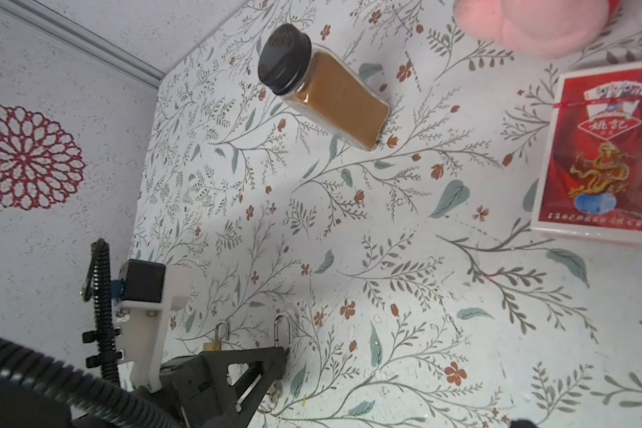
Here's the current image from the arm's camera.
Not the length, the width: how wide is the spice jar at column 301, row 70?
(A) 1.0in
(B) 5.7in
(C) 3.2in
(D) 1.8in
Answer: (D)
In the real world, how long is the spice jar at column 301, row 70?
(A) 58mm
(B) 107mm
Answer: (B)
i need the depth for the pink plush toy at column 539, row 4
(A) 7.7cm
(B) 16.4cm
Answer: (B)
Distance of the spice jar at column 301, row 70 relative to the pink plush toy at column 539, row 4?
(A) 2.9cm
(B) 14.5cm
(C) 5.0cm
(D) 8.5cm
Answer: (B)
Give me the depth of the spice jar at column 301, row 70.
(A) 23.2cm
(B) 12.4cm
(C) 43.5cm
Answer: (A)
